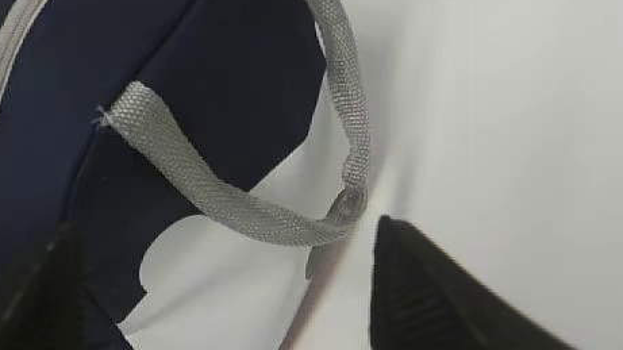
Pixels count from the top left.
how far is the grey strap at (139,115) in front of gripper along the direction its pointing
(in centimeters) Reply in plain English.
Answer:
In the pointing direction, the distance still to close between the jaws and the grey strap at (139,115) is 10 cm.
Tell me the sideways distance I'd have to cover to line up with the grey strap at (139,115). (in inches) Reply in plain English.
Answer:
Taken left-right from the claw, the grey strap at (139,115) is located 1 in to the left.
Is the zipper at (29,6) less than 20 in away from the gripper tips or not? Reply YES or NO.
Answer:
YES.
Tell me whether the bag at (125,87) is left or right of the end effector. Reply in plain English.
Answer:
To line up with the bag at (125,87), the gripper must shift left.
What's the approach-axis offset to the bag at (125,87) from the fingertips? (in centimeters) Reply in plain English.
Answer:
In the pointing direction, the distance still to close between the jaws and the bag at (125,87) is 10 cm.
